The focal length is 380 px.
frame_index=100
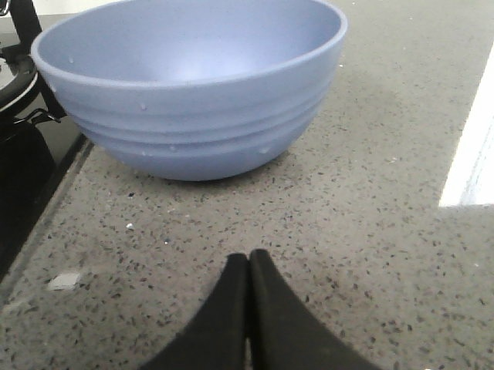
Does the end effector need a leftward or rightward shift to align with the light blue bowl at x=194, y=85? Left
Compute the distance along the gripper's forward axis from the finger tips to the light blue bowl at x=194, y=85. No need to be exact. 3 cm
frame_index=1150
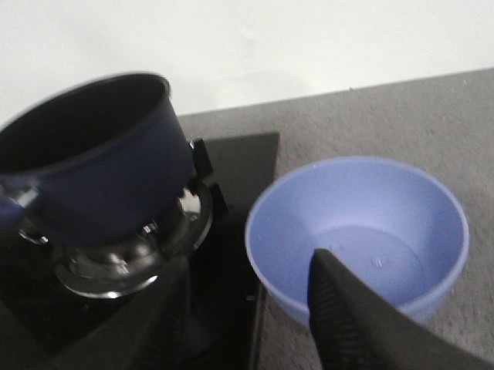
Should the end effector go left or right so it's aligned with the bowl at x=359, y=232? Right
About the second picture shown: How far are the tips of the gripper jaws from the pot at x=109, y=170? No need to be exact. 20 cm
